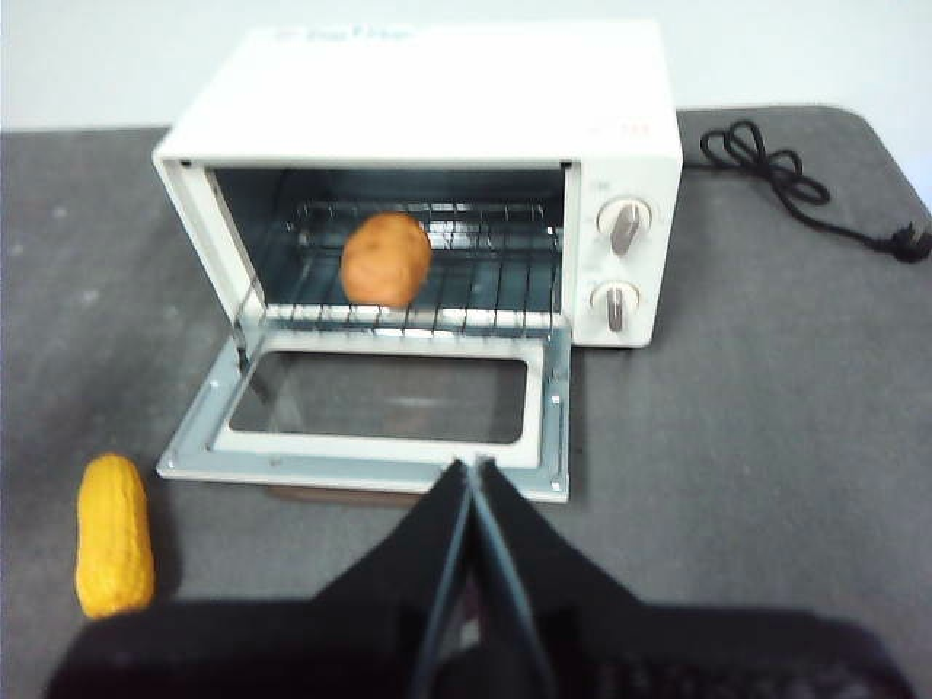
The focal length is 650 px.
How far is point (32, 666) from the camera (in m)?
0.414
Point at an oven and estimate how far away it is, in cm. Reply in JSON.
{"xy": [466, 88], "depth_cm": 49.2}
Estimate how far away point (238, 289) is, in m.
0.548
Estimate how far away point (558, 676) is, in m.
0.065
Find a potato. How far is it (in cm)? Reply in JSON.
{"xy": [386, 258], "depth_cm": 48.9}
